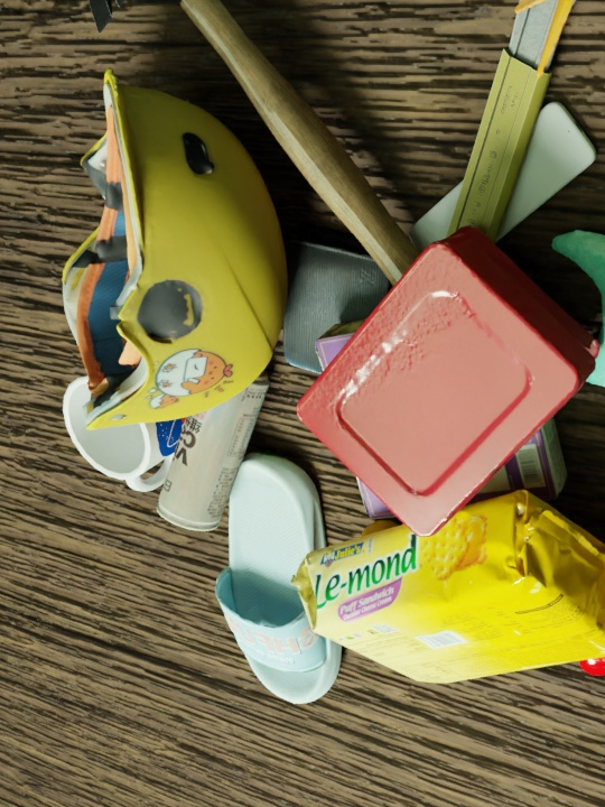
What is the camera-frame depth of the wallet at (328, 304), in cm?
76.0
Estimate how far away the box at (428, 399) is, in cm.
64.4
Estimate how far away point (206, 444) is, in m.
0.803
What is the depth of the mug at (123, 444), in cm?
86.3
